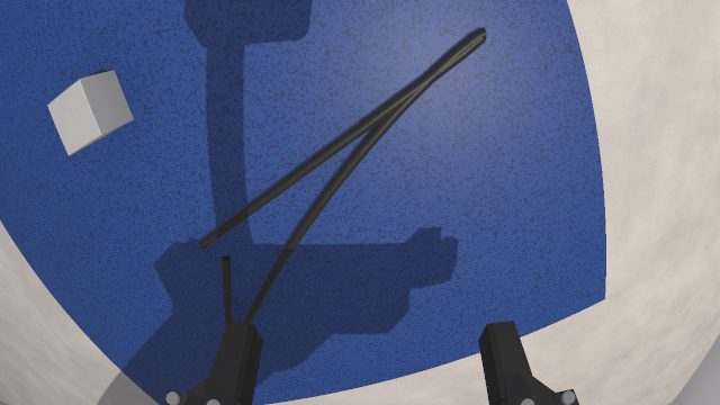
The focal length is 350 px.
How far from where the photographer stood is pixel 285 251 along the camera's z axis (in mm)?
182

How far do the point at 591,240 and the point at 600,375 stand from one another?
0.18 metres

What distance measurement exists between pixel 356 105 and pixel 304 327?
141 mm

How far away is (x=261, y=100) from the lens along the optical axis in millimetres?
151

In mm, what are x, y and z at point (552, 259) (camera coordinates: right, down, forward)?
(116, 34, 190)

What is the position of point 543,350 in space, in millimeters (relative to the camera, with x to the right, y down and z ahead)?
(141, 113, 230)

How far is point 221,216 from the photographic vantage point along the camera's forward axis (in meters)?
0.18

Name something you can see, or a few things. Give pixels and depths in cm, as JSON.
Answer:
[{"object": "cube", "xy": [89, 110], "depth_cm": 12.2}]

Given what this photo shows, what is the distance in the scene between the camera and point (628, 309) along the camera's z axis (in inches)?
8.46

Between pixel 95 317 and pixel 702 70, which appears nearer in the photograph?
pixel 702 70

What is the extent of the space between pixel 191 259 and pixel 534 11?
22.4cm

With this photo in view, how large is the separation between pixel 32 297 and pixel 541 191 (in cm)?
41.7

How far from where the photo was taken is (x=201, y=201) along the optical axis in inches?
6.87

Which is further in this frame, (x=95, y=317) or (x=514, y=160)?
(x=95, y=317)

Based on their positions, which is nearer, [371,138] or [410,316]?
[371,138]

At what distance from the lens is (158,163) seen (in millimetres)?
165

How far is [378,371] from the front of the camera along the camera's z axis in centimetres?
23.4

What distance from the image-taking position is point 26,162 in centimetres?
16.3
